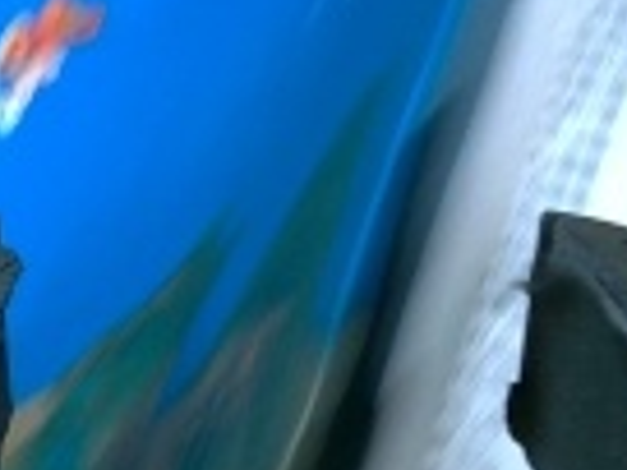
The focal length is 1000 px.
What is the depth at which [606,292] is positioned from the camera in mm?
94

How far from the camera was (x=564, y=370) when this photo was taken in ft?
0.328

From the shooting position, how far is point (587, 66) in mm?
228

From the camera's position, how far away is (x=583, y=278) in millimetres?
97

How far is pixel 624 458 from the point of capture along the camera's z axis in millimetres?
89

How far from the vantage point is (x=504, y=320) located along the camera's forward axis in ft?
0.641
